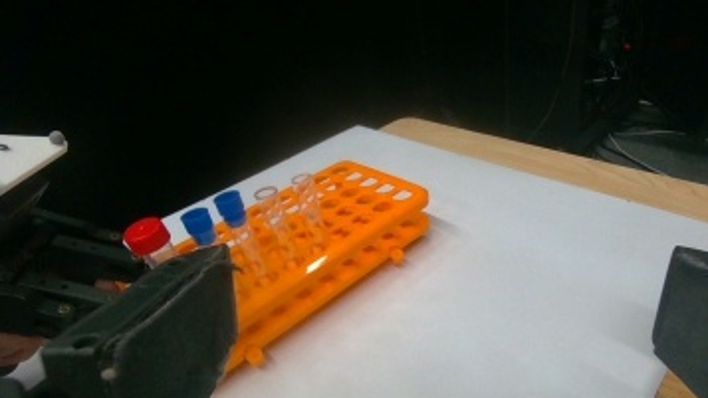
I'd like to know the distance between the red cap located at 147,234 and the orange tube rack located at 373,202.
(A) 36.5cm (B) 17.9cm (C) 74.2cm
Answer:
(B)
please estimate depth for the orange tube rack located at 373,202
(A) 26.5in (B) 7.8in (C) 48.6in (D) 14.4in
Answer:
(D)
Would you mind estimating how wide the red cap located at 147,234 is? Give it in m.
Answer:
0.018m.
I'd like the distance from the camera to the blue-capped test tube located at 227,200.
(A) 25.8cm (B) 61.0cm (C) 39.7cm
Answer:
(A)
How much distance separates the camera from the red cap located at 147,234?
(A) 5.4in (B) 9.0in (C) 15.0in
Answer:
(B)
